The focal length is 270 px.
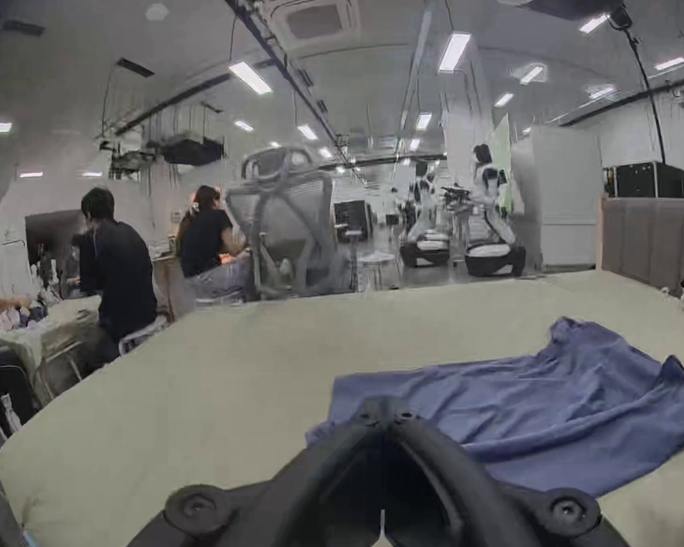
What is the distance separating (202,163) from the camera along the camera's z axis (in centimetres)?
642.5

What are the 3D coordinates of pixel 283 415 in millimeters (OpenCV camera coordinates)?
(-105, 237, 409)

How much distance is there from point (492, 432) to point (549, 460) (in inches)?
3.56

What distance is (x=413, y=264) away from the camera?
365.2 centimetres

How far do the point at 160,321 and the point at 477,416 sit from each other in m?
1.447

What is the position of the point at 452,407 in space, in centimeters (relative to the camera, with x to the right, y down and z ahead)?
(16.5, 20.7, 35.4)

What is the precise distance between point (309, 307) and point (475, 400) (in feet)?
2.325

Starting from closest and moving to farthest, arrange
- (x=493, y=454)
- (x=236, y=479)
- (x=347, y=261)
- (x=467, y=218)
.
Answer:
(x=493, y=454), (x=236, y=479), (x=347, y=261), (x=467, y=218)

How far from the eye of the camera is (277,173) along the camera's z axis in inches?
42.54

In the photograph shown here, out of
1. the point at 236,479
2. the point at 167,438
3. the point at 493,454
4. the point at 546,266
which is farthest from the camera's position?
the point at 546,266

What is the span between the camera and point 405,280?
313.2 cm

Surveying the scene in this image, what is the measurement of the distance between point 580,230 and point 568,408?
3.287m

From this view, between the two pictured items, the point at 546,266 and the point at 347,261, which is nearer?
the point at 347,261

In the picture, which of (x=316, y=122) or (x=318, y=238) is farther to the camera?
(x=316, y=122)

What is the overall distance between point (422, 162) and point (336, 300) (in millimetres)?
3296

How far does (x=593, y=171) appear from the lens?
206.4cm

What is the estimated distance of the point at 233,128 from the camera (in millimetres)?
6504

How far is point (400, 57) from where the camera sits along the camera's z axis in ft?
16.061

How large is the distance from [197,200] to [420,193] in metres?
2.840

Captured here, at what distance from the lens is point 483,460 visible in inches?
9.33

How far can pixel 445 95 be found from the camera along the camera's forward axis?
4876mm

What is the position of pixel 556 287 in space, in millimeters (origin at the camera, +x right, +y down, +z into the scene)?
(792, 43, 776)

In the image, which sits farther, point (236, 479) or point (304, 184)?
point (304, 184)
